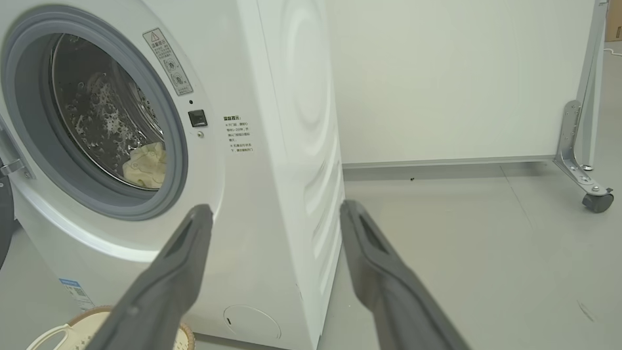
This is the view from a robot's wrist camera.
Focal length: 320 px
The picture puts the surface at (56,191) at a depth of 21.9 in.
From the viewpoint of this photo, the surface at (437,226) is 36.2 in away.
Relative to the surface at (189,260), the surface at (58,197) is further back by 19.0 in.
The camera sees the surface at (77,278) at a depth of 26.0 in.
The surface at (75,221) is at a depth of 23.0 in.
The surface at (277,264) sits 19.3 in from the camera.
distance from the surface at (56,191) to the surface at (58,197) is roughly 0.5 in
